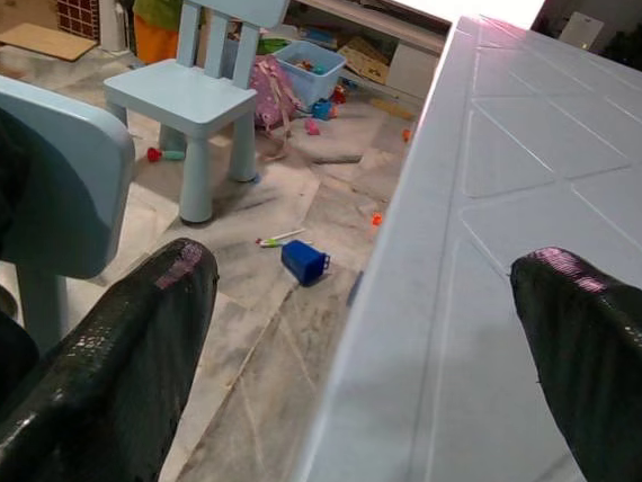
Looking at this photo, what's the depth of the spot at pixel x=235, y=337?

Somewhere near 100.5 cm.

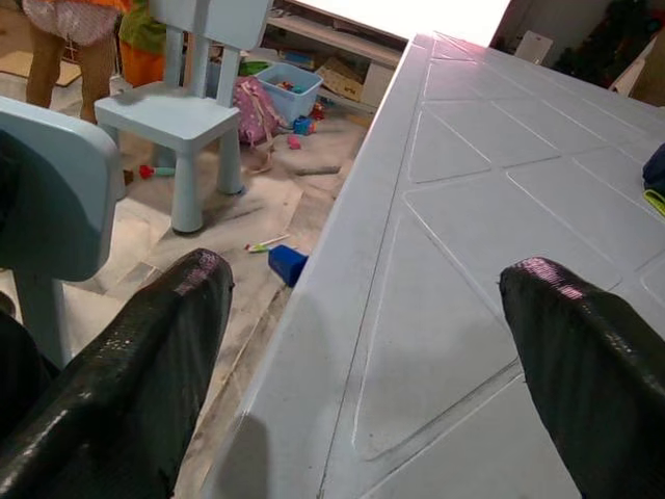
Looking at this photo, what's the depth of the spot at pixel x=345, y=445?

Somewhere near 11.8 cm.

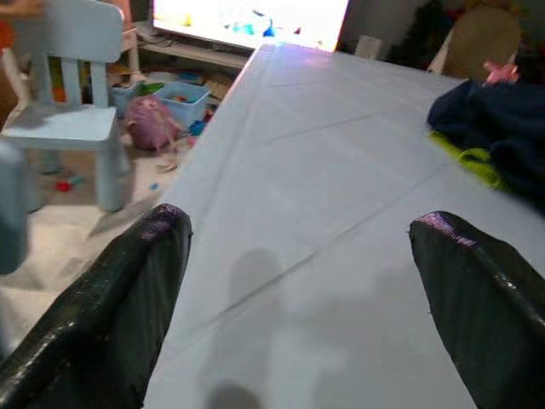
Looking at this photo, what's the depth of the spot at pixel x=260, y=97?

Somewhere near 40.6 cm.

